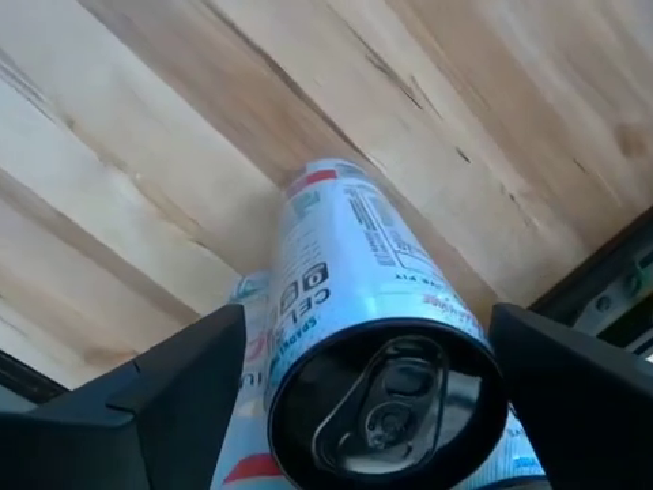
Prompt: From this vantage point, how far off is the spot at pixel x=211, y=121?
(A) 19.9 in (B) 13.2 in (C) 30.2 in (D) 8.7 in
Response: D

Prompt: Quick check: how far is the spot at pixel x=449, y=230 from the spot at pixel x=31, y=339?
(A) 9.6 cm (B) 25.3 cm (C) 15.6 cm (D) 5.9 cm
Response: B

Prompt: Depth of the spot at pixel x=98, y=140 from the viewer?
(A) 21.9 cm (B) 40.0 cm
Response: A

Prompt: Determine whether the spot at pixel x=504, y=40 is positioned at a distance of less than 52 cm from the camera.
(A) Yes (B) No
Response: A

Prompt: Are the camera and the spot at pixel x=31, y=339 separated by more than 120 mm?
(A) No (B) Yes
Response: B

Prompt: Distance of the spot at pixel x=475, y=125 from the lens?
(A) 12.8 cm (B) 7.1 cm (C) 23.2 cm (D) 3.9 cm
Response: C

